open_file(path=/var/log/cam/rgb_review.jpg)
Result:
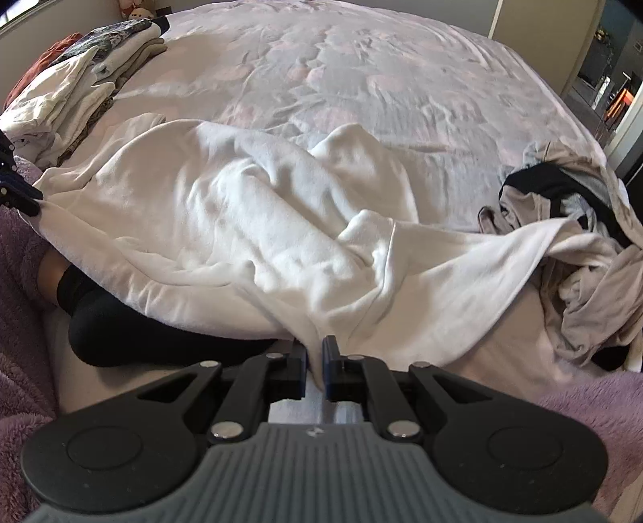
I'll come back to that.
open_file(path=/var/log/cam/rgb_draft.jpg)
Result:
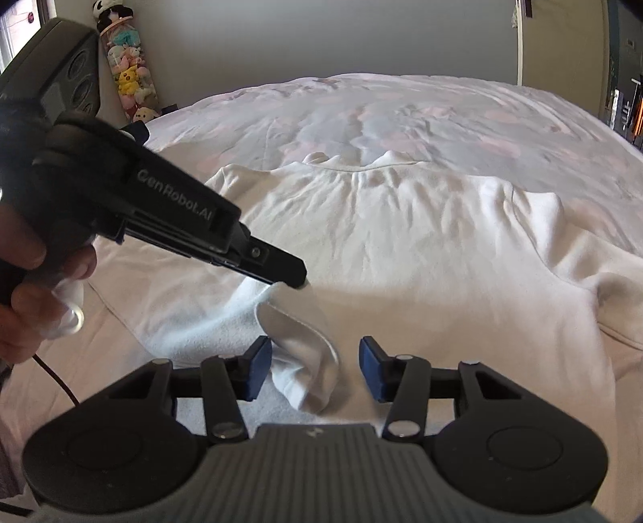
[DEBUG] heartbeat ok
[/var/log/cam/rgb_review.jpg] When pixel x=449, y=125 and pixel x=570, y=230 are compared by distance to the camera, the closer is pixel x=570, y=230.
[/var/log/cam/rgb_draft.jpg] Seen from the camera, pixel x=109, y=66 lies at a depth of 1348 millimeters.
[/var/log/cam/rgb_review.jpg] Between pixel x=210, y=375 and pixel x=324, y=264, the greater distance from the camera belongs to pixel x=324, y=264.
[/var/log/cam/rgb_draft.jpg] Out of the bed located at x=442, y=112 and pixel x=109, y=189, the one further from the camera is the bed located at x=442, y=112.
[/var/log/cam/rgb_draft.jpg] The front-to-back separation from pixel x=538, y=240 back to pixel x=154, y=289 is 44 millimeters.
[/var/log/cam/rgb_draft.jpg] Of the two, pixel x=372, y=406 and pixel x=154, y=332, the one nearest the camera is pixel x=372, y=406.
